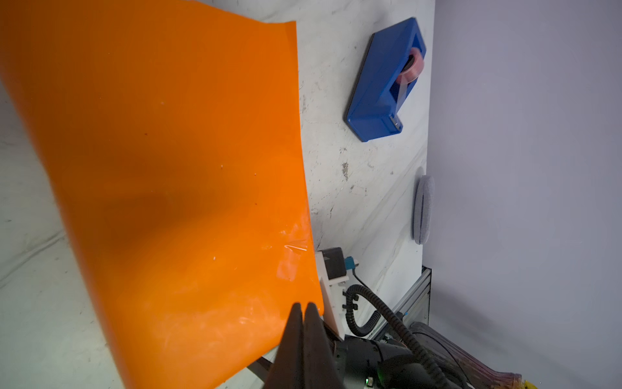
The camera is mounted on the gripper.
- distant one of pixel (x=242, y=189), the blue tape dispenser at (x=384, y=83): the blue tape dispenser at (x=384, y=83)
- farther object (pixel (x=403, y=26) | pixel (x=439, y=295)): pixel (x=439, y=295)
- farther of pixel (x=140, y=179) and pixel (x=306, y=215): pixel (x=306, y=215)
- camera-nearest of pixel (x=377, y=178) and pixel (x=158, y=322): pixel (x=158, y=322)
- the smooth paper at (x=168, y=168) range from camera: 0.12 meters
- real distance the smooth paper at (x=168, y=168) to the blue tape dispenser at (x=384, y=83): 0.28 meters
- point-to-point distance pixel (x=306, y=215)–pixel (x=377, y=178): 0.26 meters
